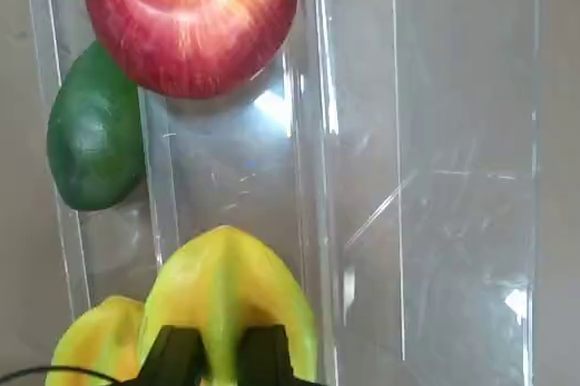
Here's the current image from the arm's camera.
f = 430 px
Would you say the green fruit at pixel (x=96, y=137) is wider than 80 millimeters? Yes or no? no
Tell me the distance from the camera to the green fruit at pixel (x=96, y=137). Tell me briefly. It's about 222 millimeters away.
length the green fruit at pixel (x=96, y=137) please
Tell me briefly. It measures roughly 86 millimeters.
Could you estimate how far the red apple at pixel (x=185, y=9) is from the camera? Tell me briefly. Around 136 millimeters.
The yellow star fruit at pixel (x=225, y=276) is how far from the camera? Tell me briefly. It's roughly 152 millimeters from the lens.
